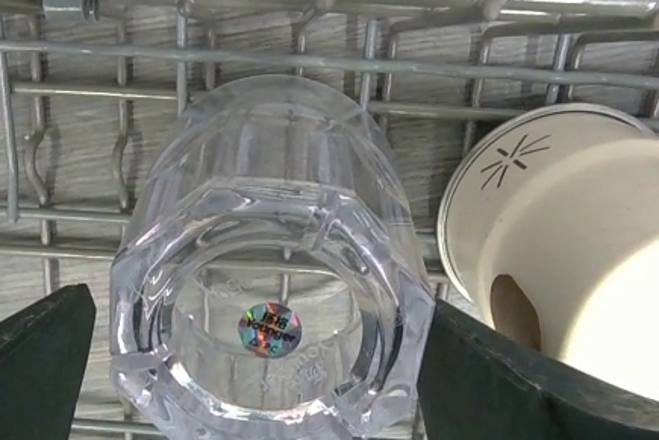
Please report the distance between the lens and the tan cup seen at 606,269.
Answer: 11.5 cm.
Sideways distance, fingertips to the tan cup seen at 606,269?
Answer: 7.0 cm to the right.
